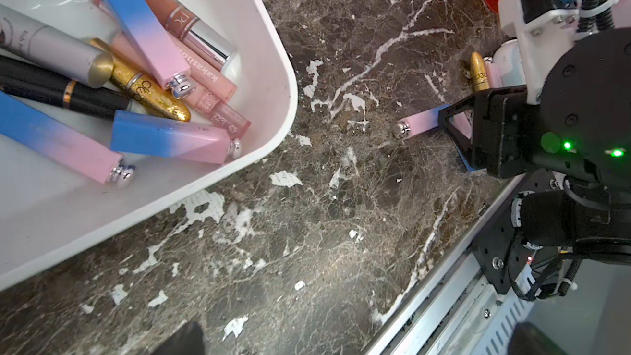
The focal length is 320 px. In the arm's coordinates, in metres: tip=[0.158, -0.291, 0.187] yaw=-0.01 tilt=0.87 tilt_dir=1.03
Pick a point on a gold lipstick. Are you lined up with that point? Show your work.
Gold lipstick: pixel (132, 79)
Where the gripper would land, going straight down: (233, 281)
Gap right in the picture ≈ -0.080 m
Gap up in the picture ≈ 0.126 m
Picture right, in the arm's axes = (cos(yaw), sin(yaw)) = (cos(-0.01), sin(-0.01)) = (1.000, -0.010)
Picture up, in the arm's axes = (-sin(yaw), cos(yaw)) = (0.010, 1.000)
Move = gap right × picture right + gap up × picture up = -0.080 × (1.000, -0.010) + 0.126 × (0.010, 1.000) = (-0.079, 0.127) m
Goal = tip + move = (0.158, -0.291) + (-0.079, 0.127) = (0.079, -0.164) m
Length of the move = √((-0.079)² + 0.127²) = 0.150 m
Lined up (within 0.02 m)? 0.150 ≥ 0.02, so no
